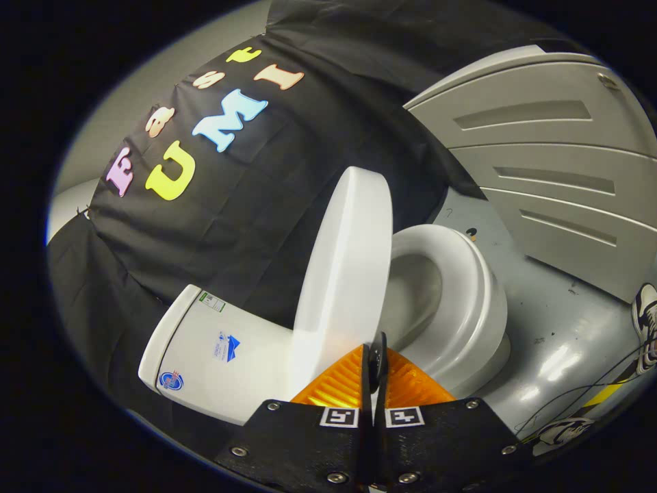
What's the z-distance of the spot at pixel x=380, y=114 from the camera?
88.1 centimeters.

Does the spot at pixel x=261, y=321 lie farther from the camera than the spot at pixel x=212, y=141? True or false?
False.

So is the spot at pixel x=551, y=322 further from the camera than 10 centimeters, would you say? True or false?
True.

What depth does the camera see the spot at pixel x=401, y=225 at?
101.3 centimeters.

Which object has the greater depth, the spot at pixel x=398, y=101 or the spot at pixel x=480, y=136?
The spot at pixel x=398, y=101.

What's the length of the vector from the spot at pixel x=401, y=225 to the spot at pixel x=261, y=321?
80.4 centimeters.

